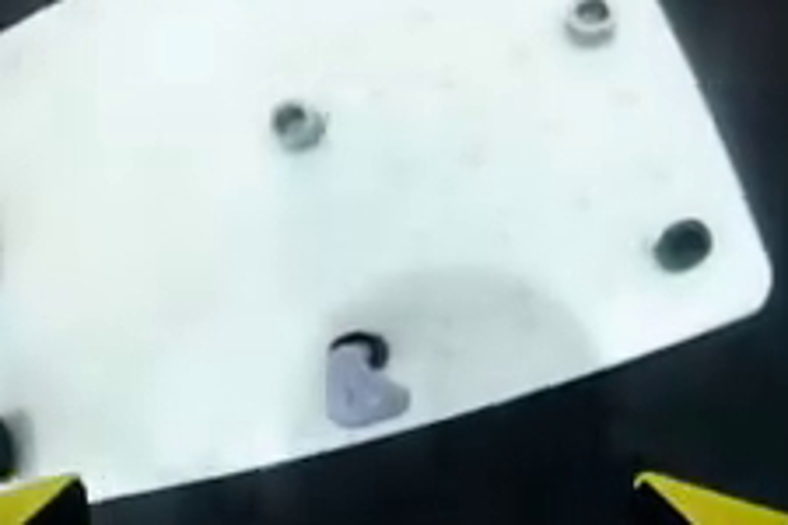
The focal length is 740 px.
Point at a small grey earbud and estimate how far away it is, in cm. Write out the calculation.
Pixel: (358, 383)
Opposite edges: (367, 334), (367, 425)
Apparent size = 425 - 334 = 91 px
Actual size ~ 2.2 cm
Depth = focal length * actual size / apparent size = 740 * 2.2 / 91 = 17.9 cm
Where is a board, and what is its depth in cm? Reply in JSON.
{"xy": [439, 187], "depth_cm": 17.9}
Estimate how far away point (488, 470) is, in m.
0.167
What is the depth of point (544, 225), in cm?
17.1
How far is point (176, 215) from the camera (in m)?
0.196
